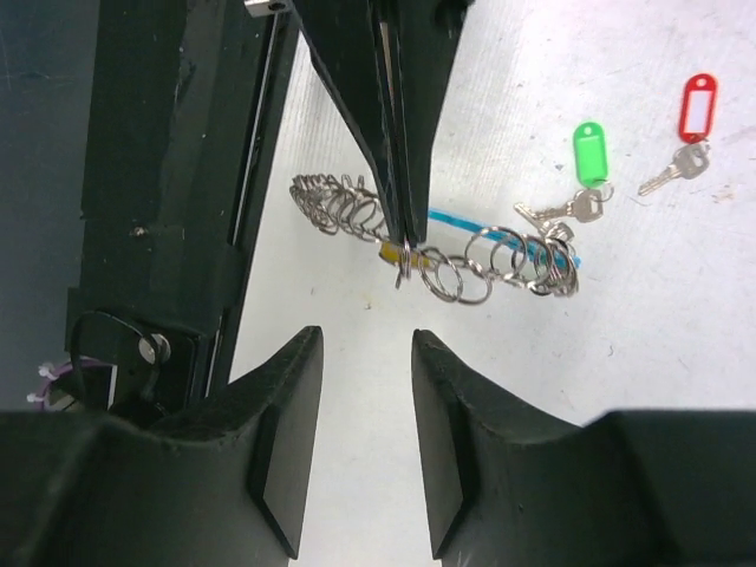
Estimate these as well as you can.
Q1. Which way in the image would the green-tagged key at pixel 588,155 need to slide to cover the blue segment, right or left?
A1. Left

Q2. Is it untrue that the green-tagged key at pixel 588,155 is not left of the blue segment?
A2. No

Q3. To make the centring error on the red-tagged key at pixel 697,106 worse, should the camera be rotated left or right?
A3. Left

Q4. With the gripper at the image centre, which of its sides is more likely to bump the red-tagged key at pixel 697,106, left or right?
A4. Right

